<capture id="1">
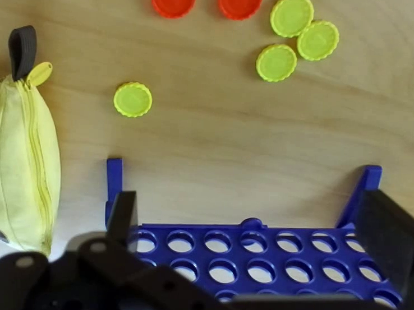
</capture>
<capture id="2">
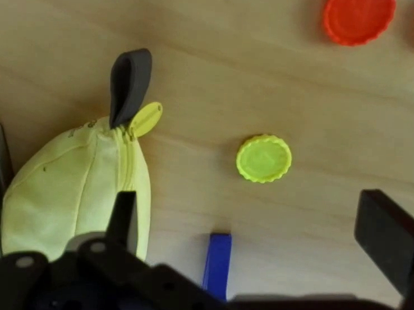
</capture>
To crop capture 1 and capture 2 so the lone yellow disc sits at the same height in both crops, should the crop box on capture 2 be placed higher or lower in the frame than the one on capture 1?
Lower.

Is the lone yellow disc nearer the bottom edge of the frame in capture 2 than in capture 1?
Yes.

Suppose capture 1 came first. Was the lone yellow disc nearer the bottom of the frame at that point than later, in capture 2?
No.

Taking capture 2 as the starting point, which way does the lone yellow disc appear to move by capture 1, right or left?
Left.

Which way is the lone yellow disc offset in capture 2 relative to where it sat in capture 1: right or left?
Right.

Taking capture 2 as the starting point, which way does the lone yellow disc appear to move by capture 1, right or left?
Left.

